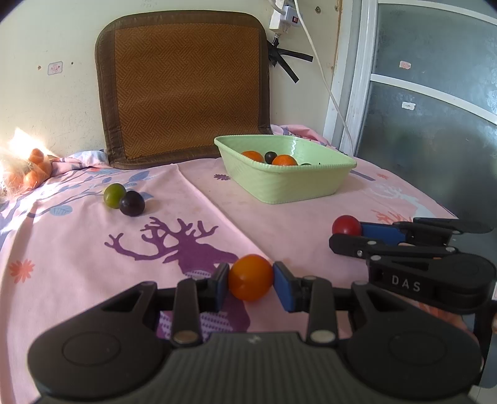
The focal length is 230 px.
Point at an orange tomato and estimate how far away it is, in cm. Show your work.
Location: (251, 277)
Edge pixels: (233, 294), (267, 261)
Size in the image = sqrt((267 - 233)^2 + (294 - 261)^2) = 47 px
Actual size: about 3.1 cm
Distance from the camera = focal length * actual size / size in the image = 230 * 3.1 / 47 = 15.2 cm
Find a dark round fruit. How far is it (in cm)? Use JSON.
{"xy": [132, 205], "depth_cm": 21.9}
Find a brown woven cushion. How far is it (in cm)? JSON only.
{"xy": [183, 79], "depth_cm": 40.4}
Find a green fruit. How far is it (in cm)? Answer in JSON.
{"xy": [114, 192], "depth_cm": 22.5}
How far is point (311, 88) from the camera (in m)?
0.607
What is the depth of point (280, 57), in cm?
49.5
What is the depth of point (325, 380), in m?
0.042
